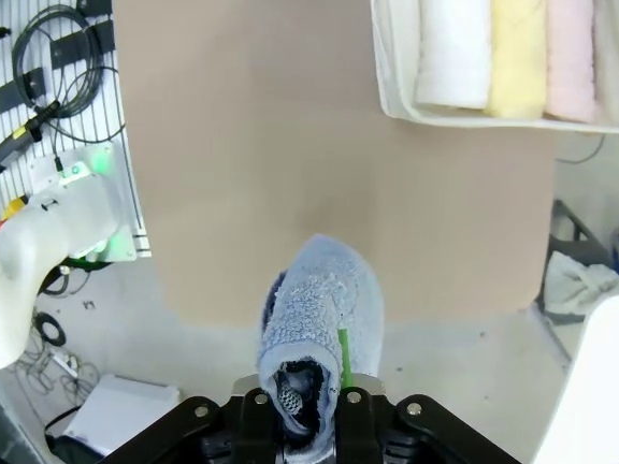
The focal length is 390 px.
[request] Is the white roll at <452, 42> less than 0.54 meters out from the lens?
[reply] yes
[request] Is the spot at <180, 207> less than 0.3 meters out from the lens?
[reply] no
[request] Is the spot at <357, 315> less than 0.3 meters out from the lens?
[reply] yes
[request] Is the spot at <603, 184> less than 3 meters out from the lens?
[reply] yes
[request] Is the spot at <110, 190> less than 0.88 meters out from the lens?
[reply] yes
